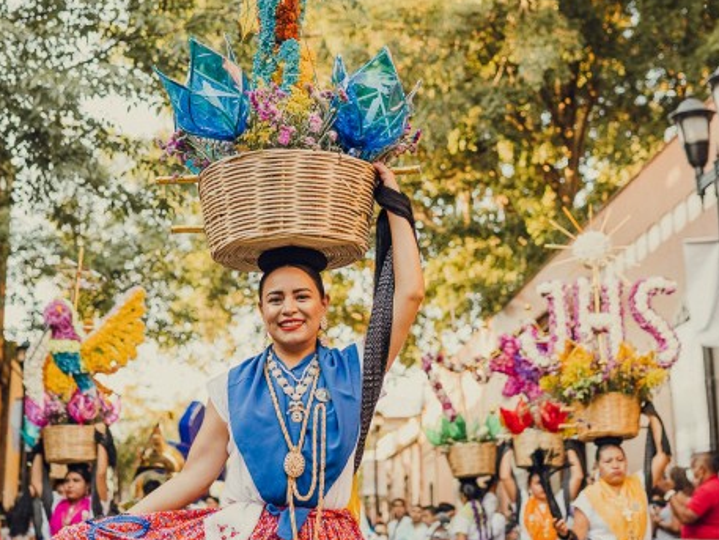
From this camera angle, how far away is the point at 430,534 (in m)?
18.7

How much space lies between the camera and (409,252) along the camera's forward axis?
4519mm

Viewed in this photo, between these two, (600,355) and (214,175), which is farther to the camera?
(600,355)

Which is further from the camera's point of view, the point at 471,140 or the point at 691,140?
the point at 471,140

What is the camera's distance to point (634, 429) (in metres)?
10.2

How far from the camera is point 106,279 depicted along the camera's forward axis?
20560 millimetres

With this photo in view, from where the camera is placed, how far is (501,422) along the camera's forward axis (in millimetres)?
14342

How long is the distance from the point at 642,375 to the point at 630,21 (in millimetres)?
14282

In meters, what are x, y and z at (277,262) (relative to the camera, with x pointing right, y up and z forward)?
(-0.26, 0.02, 4.52)

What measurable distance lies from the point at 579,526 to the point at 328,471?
5.93 meters

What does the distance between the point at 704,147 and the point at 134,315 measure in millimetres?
5251

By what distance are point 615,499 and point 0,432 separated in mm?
28210

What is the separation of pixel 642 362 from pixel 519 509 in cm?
469

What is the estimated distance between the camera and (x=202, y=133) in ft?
15.2

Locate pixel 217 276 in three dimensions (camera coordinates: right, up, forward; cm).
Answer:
(-261, -12, 2633)

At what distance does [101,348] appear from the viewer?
11193 millimetres

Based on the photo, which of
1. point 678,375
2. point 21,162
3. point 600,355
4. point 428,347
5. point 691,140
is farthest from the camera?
point 428,347

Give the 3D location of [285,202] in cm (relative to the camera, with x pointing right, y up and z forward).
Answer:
(-23, 21, 437)

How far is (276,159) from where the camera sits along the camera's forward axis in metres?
4.39

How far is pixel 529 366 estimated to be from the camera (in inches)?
458

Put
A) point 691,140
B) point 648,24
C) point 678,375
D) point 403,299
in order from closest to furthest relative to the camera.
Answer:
1. point 403,299
2. point 691,140
3. point 678,375
4. point 648,24

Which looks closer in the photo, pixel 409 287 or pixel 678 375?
pixel 409 287

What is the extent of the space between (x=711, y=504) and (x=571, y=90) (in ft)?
42.3
